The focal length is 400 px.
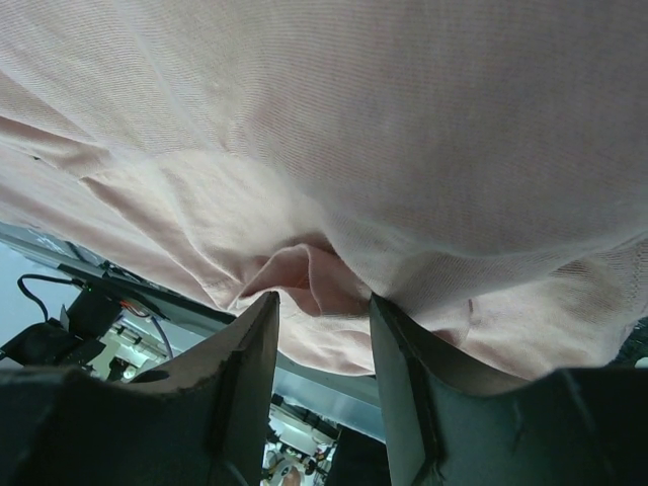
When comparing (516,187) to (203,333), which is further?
(203,333)

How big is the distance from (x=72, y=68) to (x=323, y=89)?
9.1cm

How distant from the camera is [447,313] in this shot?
13.6cm

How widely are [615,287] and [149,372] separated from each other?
4.49 inches

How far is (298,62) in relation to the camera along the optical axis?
7.9 cm

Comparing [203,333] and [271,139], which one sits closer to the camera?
[271,139]

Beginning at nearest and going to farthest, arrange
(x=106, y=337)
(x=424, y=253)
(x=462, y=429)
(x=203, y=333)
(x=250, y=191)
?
(x=462, y=429) < (x=424, y=253) < (x=250, y=191) < (x=203, y=333) < (x=106, y=337)

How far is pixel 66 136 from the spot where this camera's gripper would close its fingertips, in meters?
0.13

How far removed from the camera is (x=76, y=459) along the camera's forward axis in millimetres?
36

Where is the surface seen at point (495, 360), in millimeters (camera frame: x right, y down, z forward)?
(74, 50, 173)

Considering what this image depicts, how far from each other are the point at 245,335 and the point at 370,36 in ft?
0.24

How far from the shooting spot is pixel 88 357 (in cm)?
55.3

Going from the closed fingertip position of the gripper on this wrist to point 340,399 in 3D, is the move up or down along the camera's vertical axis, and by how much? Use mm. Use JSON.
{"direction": "down", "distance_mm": 190}

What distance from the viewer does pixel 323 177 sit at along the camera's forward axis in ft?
0.29

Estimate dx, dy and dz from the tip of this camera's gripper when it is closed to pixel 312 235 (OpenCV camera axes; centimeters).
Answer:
(-0.4, -2.4, 0.5)

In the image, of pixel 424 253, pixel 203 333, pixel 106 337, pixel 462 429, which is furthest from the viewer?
pixel 106 337

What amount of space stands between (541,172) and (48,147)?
203mm

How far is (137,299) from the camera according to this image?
0.53m

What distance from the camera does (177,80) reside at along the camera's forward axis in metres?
0.11

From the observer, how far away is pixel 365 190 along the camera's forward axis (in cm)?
8.4

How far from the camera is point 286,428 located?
43.32 inches

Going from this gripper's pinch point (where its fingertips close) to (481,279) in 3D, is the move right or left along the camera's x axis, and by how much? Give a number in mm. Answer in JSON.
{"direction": "right", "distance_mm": 42}

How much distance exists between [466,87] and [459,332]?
117mm

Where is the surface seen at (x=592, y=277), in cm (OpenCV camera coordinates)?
(7.2, 0.8, 10.7)

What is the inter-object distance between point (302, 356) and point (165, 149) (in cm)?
21.3

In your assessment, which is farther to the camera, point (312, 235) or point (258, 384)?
point (312, 235)

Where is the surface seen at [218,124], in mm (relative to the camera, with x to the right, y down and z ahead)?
(-32, -35, 114)
